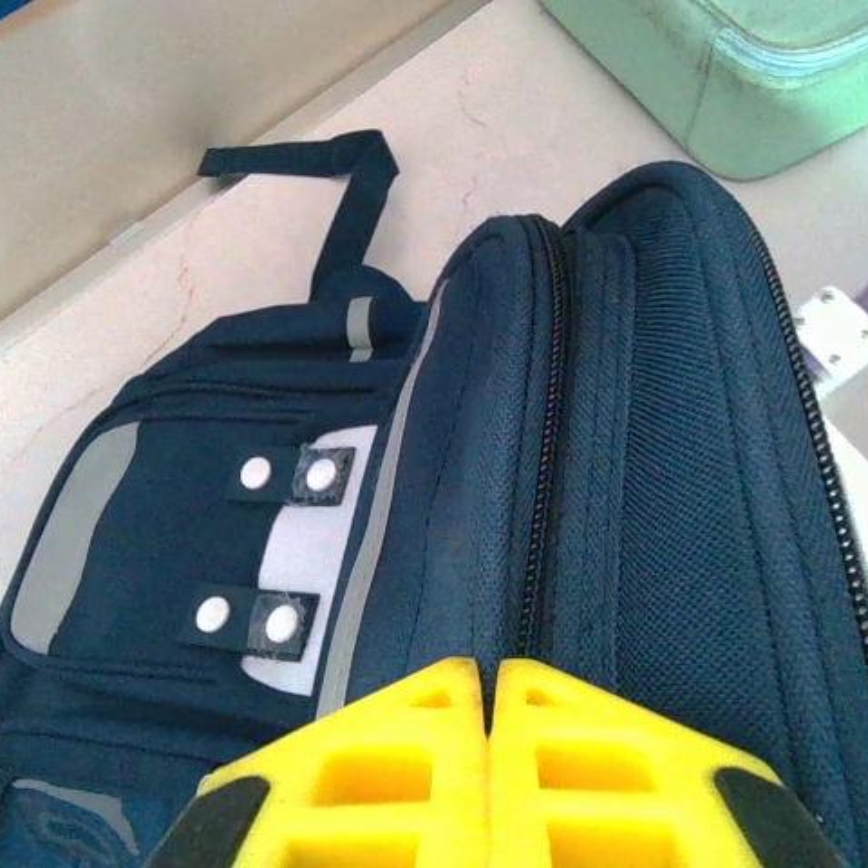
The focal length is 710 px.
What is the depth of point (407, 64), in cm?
49.9
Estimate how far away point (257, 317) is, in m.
0.351
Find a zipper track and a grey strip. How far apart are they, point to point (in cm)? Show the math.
Zipper track: pixel (863, 604), depth ≈ 9.4 cm
Grey strip: pixel (55, 568), depth ≈ 30.0 cm
Gap across the image ≈ 23.4 cm
Depth gap = 30.0 - 9.4 = 20.6 cm
Straight-line distance = √(gap across the image² + depth gap²) = √(23.4² + 20.6²) = 31.2 cm
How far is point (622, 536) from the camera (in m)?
0.109
